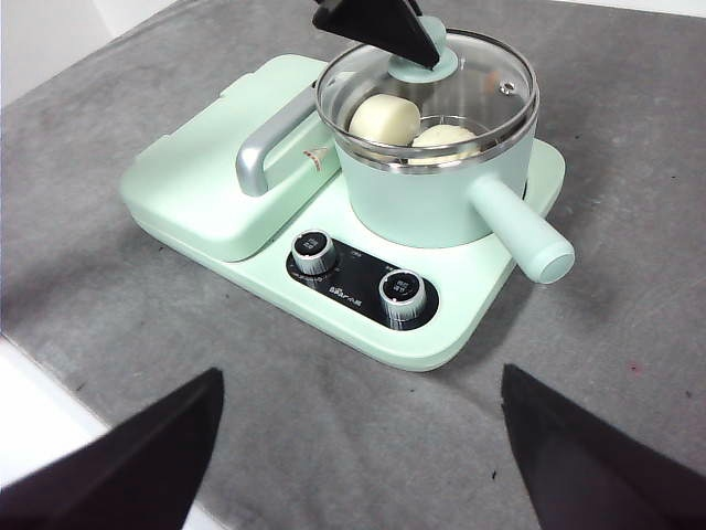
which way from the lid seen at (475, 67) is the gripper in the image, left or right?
left
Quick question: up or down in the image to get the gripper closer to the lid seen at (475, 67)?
up
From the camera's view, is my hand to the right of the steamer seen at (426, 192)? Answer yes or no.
no
